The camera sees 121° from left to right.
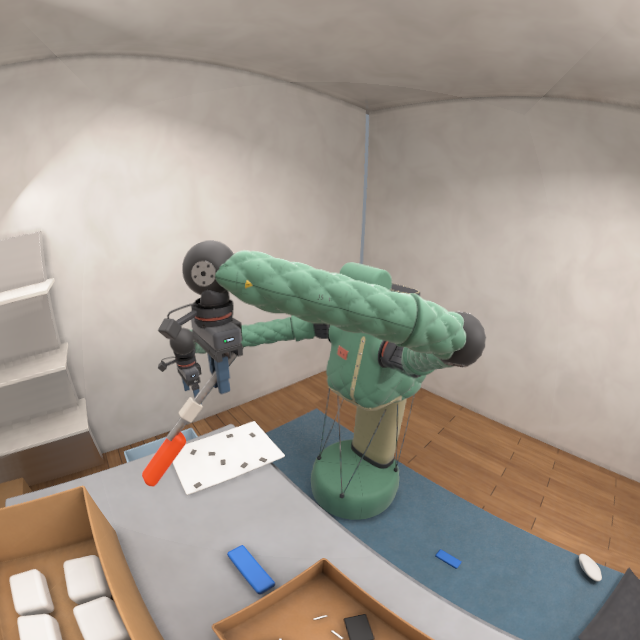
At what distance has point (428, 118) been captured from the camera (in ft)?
6.972

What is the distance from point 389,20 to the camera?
0.990 meters

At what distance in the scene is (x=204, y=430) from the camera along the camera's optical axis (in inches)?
84.44

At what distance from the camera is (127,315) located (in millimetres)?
1677

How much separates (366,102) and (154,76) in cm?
186.1

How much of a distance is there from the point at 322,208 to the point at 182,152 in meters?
1.295

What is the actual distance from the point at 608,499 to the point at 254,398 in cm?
309.3

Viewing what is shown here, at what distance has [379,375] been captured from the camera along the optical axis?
46.87 inches

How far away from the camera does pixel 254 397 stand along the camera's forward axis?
2.597m

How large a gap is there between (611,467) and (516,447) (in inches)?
37.63

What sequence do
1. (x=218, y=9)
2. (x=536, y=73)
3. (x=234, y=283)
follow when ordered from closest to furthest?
1. (x=234, y=283)
2. (x=218, y=9)
3. (x=536, y=73)

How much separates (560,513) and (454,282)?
1.996 metres

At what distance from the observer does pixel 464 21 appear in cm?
85.4

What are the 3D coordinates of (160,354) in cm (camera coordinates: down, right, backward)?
(24.0, -111.1, -190.4)

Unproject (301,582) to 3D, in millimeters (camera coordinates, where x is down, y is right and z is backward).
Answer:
(629, -44, -534)

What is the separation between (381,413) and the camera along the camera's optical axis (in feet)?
4.889

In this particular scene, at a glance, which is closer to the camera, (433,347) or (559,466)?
(433,347)

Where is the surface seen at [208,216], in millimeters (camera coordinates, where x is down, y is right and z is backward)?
(-700, -755, -1877)

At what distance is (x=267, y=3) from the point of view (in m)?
0.871

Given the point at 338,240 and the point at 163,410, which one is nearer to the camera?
the point at 163,410

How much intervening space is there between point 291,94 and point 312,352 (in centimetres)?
234.5

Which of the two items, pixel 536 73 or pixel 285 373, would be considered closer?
pixel 536 73

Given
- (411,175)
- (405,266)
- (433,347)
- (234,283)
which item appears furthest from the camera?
(405,266)
